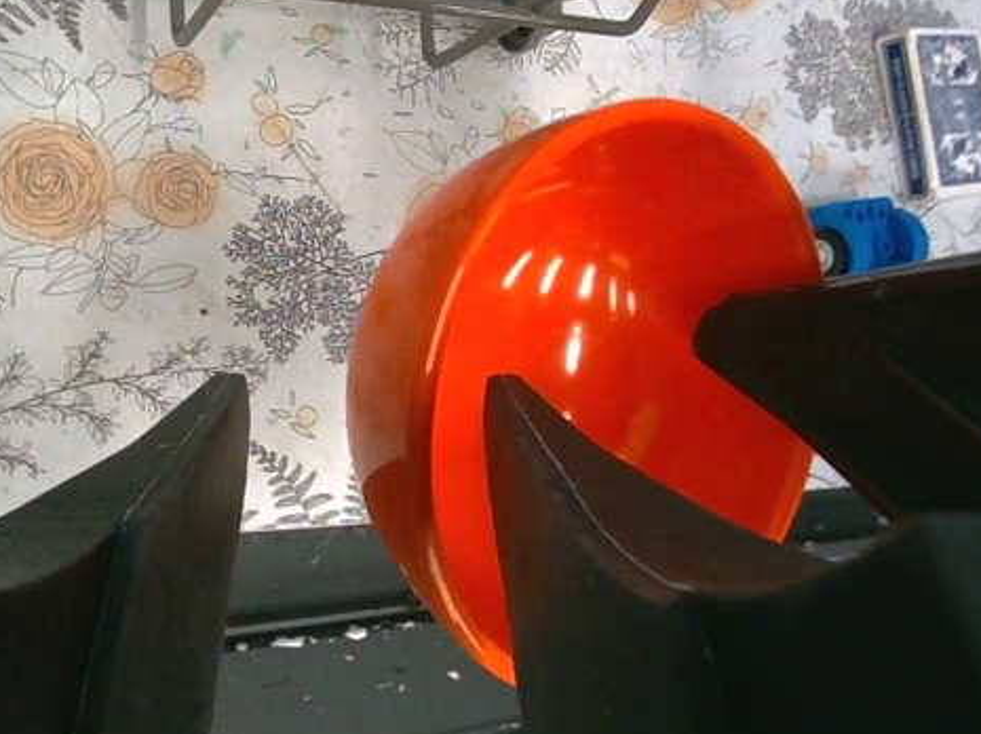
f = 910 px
Centering the tool tip on the bowl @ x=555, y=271 calls for a sideways translation of 4.0 centimetres to the right.
The bowl is at a depth of 20.2 centimetres.
